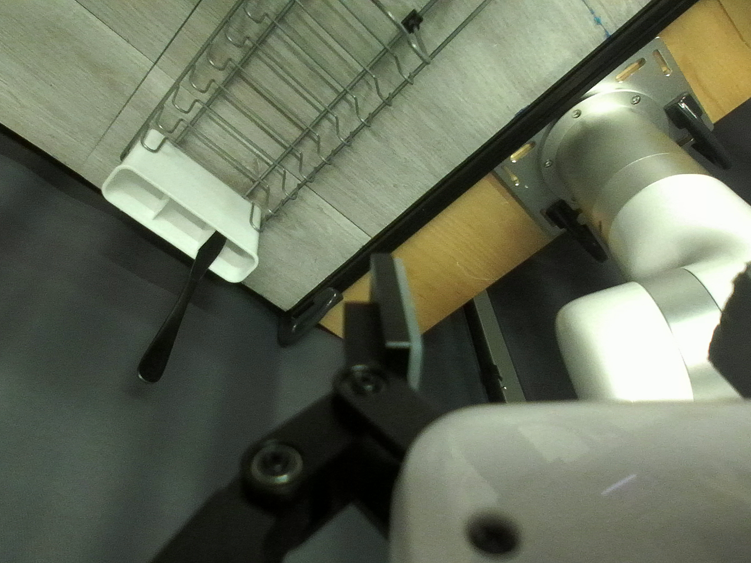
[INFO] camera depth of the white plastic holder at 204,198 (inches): 22
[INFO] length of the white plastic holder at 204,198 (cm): 15
